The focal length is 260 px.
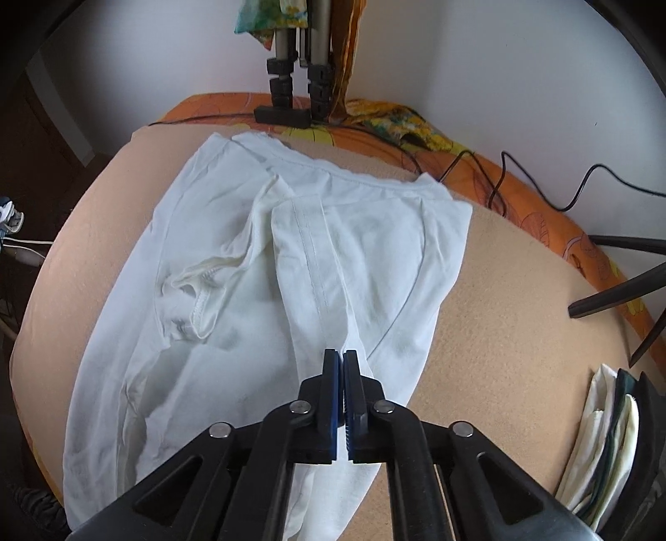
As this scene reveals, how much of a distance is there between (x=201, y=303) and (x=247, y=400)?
0.071 metres

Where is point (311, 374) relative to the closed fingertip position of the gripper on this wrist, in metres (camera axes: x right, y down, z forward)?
(-0.015, 0.013, 0.006)

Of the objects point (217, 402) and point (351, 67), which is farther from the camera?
point (351, 67)

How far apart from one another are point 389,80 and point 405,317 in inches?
9.70

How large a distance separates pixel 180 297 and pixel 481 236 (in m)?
0.238

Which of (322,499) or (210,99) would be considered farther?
(210,99)

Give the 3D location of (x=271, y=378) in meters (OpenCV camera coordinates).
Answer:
(-0.036, 0.052, 0.135)

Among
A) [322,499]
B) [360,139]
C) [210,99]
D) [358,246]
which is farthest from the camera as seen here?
[210,99]

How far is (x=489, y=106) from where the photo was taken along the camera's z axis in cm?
17.9

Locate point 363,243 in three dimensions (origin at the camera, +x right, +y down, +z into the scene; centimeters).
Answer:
(1.8, -2.8, 17.3)

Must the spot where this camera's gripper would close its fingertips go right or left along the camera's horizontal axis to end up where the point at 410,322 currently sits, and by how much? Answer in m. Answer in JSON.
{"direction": "right", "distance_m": 0.044}

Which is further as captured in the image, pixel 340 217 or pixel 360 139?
pixel 360 139

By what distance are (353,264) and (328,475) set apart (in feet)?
0.430

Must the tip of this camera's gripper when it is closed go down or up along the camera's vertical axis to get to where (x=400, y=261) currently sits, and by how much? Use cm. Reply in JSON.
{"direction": "up", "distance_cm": 5.2}

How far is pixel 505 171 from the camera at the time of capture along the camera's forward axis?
23.0cm

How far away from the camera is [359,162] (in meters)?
0.212

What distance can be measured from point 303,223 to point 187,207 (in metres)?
0.109

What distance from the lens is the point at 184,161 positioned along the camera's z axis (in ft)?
0.731

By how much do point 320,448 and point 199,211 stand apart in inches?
7.58

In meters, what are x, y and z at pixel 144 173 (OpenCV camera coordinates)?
(-0.229, -0.132, 0.221)

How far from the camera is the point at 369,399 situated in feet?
0.270

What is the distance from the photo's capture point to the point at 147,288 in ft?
0.522

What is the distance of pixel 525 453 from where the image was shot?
0.123 meters

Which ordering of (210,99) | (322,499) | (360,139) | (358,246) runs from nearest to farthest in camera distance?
1. (322,499)
2. (358,246)
3. (360,139)
4. (210,99)

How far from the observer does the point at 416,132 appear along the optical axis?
0.719 ft

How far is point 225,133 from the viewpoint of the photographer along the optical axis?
230mm

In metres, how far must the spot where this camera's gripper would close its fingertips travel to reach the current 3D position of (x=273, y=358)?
0.039
